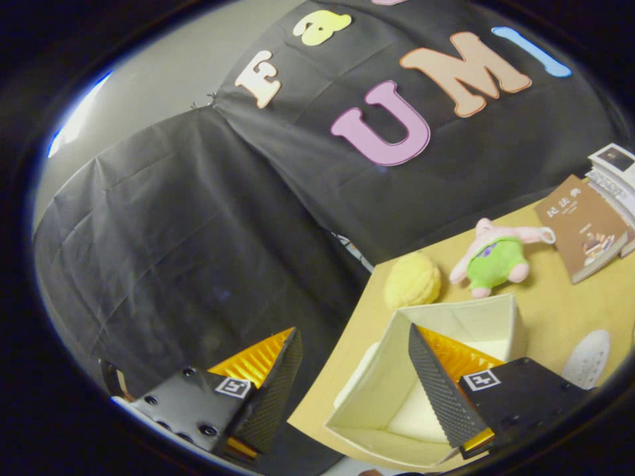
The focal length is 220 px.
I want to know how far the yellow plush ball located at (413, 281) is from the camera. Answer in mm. Roughly 468 millimetres.
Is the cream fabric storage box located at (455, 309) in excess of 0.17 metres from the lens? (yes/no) Yes.
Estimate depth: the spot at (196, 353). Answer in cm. Roughly 53.0 centimetres.
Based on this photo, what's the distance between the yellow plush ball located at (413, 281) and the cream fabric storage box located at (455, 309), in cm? Roughly 23.5 centimetres.
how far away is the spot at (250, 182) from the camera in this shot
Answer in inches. Roughly 35.3 inches.
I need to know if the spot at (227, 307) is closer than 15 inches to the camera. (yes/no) No.
